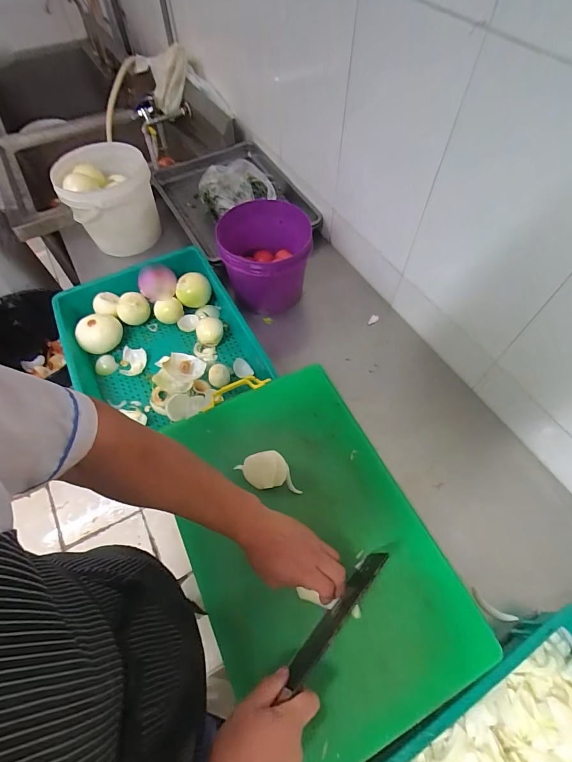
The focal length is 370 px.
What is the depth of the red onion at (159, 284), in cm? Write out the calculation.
Opposite edges: (137, 284), (176, 284)
True span: about 9.7 cm
Span in pixels = 176 - 137 = 39 px
Depth = focal length * true span / span in pixels = 370 * 9.7 / 39 = 92.0 cm
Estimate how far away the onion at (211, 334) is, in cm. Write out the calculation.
Opposite edges: (209, 317), (209, 347)
True span: about 7.2 cm
Span in pixels = 347 - 317 = 30 px
Depth = focal length * true span / span in pixels = 370 * 7.2 / 30 = 88.8 cm
